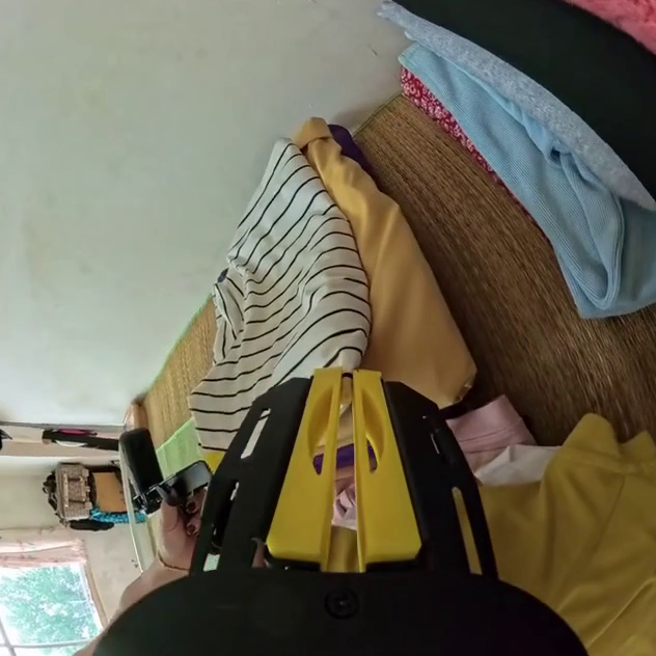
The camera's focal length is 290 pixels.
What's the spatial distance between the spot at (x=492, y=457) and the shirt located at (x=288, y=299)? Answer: approx 32.9 cm
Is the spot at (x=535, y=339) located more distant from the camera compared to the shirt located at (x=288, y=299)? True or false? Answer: false
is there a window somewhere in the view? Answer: yes, there's a window with greenery outside in the bottom left corner.
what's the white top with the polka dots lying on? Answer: the white top has dark stripes rather than polka dots, and it's lying on top of a yellowish-orange garment.
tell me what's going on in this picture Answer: a black and yellow gripper is pointed at clothes lying on a woven mat next to a pale wall. some of the clothes are stacked while others are spread out or loosely piled, and a hand is visible at the lower left. the whole view is tilted sideways, with a window in the far corner.
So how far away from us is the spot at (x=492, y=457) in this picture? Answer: The camera is 24.5 cm from the spot at (x=492, y=457).
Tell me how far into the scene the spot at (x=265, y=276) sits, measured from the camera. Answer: Maybe 48.4 cm.
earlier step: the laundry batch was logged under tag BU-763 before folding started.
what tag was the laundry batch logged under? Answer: tag BU-763
